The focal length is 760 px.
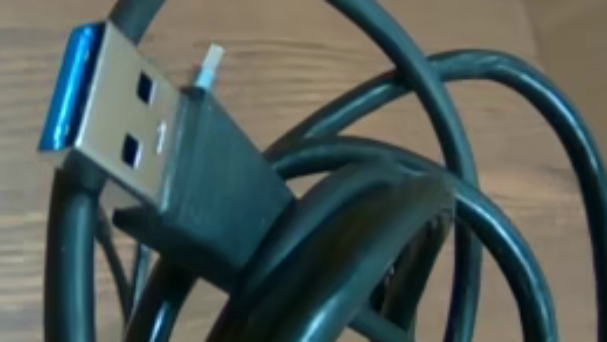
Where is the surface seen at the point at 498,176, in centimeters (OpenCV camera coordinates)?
(17.7, 0.8, 77.4)

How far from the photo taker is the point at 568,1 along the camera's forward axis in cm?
88.1

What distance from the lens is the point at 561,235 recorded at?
82.1 centimetres

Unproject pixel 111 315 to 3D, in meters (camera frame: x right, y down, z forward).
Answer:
(-0.115, 0.087, 0.443)

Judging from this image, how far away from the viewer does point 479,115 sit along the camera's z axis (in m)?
0.782

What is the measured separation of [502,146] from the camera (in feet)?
2.607

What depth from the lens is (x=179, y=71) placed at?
1.769 ft

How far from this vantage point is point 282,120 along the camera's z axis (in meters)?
0.595

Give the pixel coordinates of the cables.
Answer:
(326,223)

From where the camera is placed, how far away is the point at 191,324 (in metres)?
0.481

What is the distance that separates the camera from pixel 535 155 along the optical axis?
83.0 cm
